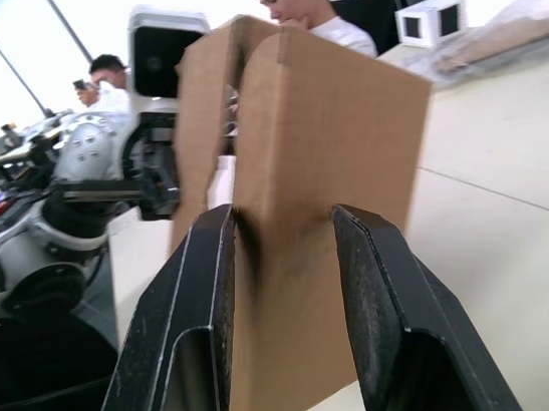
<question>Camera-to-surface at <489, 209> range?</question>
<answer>About 358 mm</answer>
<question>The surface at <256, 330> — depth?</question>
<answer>About 102 mm</answer>
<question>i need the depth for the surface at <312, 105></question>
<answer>About 98 mm</answer>
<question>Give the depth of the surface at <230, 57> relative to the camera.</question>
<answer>About 106 mm</answer>
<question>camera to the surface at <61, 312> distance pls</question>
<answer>About 343 mm</answer>
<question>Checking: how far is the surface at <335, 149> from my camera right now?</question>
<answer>About 107 mm</answer>
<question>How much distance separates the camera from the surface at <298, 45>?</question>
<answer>About 92 mm</answer>
